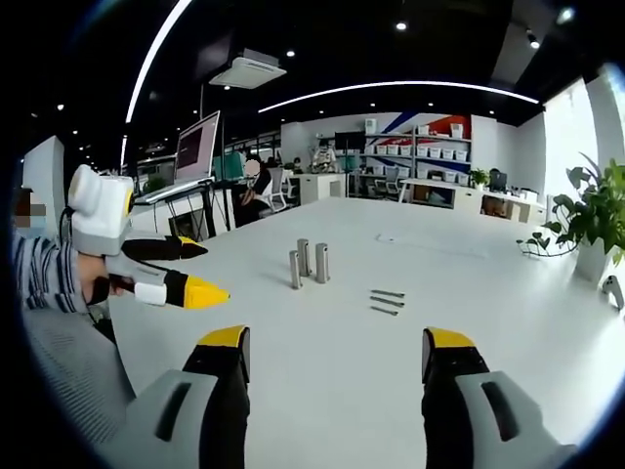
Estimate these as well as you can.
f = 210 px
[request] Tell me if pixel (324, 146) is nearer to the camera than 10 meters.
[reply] Yes
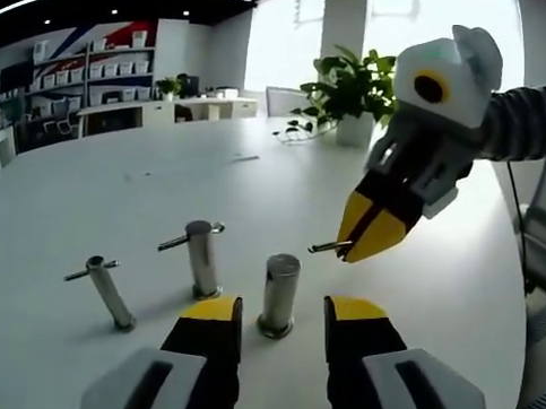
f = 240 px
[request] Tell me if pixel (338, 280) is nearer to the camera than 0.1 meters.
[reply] No
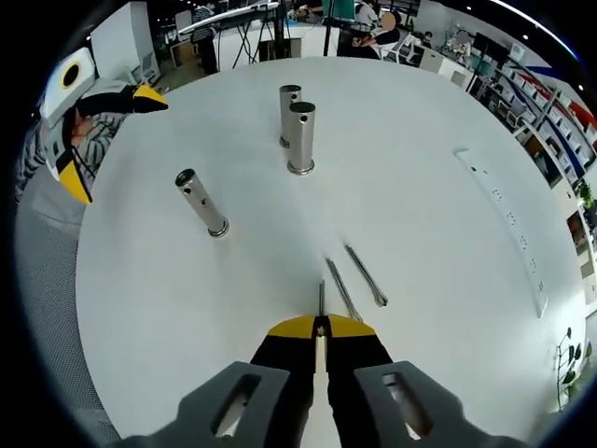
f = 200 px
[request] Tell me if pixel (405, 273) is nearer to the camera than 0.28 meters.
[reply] Yes
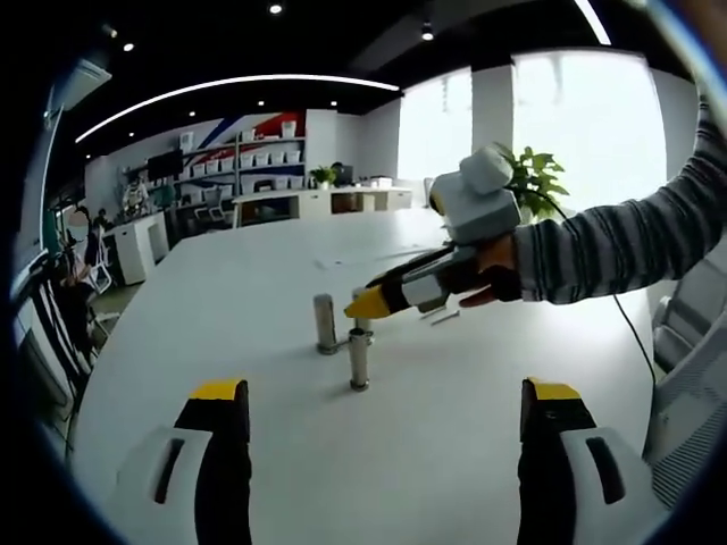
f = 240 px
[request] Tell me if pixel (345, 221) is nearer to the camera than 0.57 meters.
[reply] No
